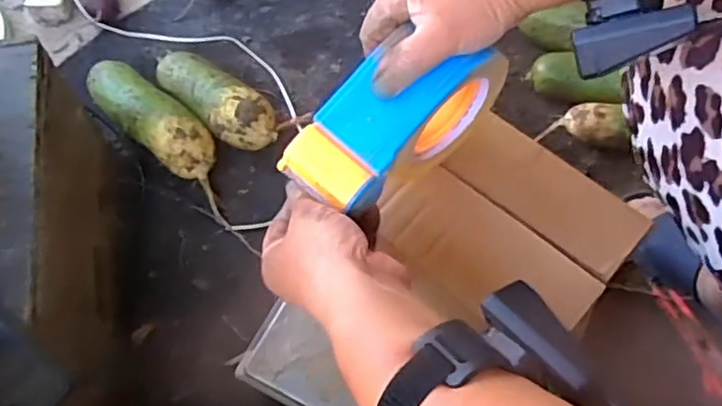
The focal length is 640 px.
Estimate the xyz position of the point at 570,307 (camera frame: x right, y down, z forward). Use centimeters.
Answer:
(15.0, 7.5, 45.7)

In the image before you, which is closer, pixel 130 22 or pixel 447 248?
pixel 447 248

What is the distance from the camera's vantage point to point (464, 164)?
0.512 m

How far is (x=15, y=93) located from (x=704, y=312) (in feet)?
2.559

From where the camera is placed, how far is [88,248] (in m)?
0.681

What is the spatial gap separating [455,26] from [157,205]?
1.706 feet

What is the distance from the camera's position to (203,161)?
805mm

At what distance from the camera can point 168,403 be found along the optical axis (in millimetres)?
694

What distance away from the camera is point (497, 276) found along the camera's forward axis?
0.480 metres

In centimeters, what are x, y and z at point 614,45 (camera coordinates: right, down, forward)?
(15.5, -9.7, 39.3)

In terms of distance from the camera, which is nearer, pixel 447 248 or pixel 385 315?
pixel 385 315

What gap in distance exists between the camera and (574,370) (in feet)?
1.027

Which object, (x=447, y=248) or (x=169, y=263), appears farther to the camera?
(x=169, y=263)

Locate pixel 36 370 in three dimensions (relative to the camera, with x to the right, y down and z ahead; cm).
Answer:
(-25.4, 13.2, 50.4)

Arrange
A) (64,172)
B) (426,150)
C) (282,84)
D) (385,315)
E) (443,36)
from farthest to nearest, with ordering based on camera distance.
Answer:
1. (282,84)
2. (64,172)
3. (426,150)
4. (443,36)
5. (385,315)

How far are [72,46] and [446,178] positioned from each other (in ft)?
2.265

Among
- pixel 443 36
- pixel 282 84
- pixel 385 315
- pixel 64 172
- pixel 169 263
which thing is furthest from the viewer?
pixel 282 84

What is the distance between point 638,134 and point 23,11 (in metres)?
0.887

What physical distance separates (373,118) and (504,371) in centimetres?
18.3

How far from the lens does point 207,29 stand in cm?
93.9

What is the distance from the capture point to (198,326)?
741 mm

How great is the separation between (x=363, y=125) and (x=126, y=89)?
0.500m

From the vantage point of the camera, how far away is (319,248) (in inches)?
14.55
